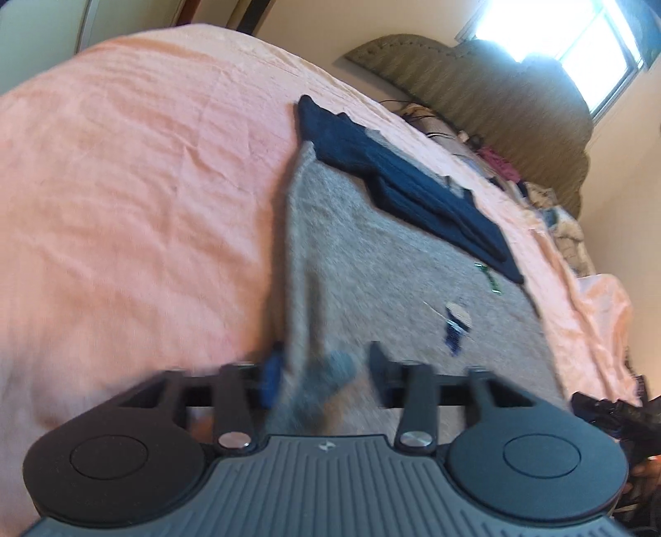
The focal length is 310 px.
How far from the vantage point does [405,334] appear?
20.5 cm

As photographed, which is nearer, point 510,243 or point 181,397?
point 181,397

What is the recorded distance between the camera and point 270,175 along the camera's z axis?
24.0cm

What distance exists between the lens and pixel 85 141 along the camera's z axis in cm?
15.4

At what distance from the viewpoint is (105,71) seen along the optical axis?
208 mm

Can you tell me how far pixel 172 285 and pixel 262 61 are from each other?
480mm

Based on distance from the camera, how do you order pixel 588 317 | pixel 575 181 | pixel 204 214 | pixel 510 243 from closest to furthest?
pixel 204 214 → pixel 510 243 → pixel 588 317 → pixel 575 181

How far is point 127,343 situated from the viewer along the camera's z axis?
0.115 metres

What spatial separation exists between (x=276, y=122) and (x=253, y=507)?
1.117ft

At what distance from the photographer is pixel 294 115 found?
34.6 centimetres

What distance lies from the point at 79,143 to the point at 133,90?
10.5 centimetres

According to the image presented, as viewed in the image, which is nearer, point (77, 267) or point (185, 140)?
point (77, 267)

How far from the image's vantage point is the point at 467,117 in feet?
4.267

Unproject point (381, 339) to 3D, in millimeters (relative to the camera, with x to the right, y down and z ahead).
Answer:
(34, 40, 185)

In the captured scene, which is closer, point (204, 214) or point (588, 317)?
point (204, 214)

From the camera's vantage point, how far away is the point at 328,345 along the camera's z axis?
157mm

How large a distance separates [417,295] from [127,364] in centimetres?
21.1

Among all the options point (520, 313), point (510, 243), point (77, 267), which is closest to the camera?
point (77, 267)

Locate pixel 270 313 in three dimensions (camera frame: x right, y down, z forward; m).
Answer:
(-0.031, 0.021, 0.166)

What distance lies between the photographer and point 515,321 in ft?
1.062

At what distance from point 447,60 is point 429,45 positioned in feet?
0.379

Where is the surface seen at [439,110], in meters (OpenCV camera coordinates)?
(0.550, -0.807, 1.286)

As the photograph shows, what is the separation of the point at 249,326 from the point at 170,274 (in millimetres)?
50
